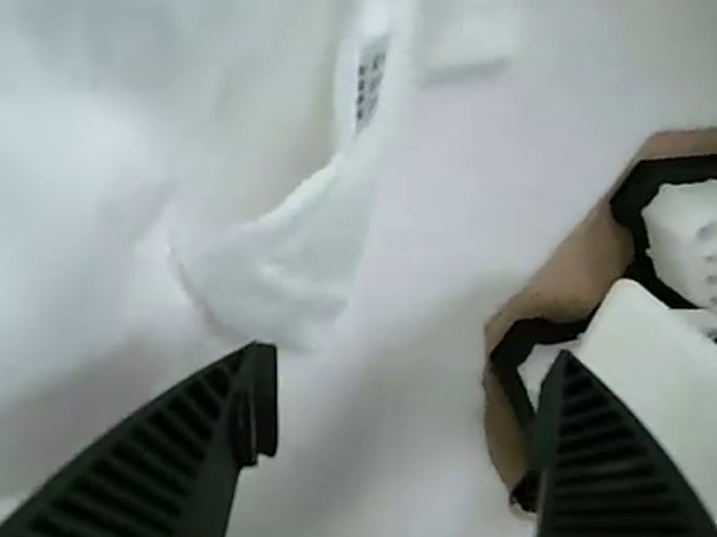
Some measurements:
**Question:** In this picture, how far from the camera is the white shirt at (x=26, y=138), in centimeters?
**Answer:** Around 13.9 centimetres.

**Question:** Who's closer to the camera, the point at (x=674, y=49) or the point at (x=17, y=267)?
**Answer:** It's the point at (x=17, y=267).

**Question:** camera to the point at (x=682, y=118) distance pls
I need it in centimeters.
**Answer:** That's 20.1 centimetres.

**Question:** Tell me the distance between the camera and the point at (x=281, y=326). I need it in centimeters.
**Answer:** It's about 18.5 centimetres away.

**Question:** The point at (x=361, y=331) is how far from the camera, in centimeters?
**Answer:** Maybe 19.6 centimetres.

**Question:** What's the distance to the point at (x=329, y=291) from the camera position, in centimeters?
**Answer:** Approximately 18.5 centimetres.

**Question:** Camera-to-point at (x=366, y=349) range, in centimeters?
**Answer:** That's 20.0 centimetres.

